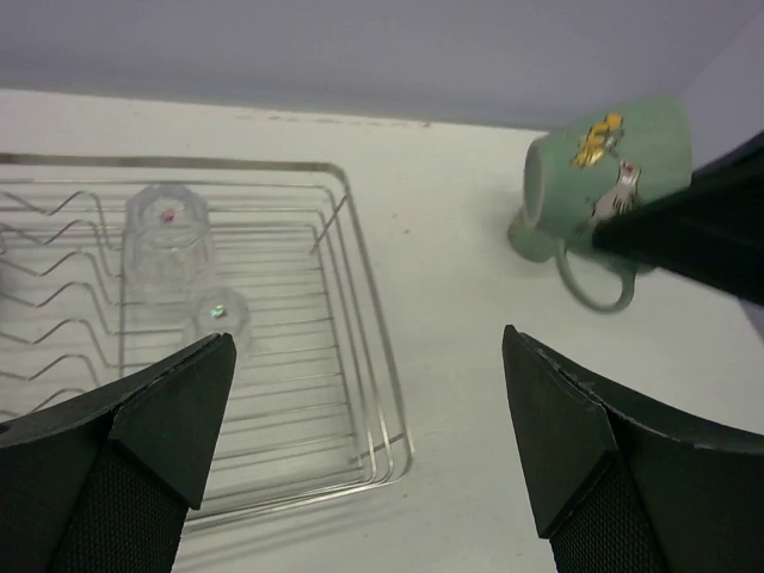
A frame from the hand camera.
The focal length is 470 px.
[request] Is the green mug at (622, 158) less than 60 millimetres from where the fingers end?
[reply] no
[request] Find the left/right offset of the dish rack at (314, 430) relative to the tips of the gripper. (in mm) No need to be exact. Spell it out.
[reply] left by sixty-two millimetres
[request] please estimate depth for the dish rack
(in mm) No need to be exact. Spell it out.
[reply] four hundred forty millimetres
